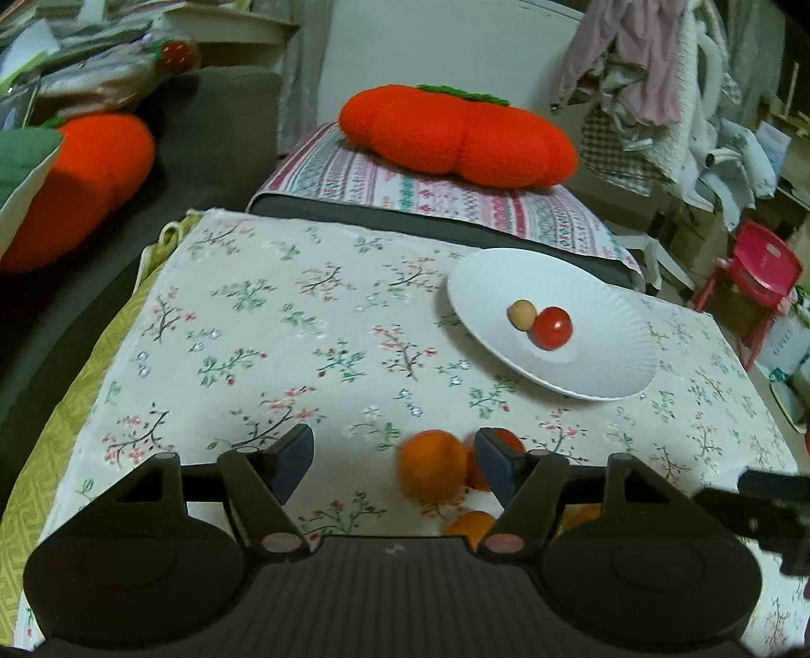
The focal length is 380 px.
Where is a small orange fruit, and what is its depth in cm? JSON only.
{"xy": [431, 458], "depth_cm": 20.0}
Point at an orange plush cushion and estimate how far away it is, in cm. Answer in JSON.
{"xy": [490, 145], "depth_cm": 40.4}
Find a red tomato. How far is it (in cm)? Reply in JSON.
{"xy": [552, 327], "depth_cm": 31.9}
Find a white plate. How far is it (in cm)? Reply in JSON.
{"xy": [608, 359], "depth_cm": 31.5}
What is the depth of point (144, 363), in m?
0.237
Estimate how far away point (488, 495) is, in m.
0.221
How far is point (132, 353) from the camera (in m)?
0.239
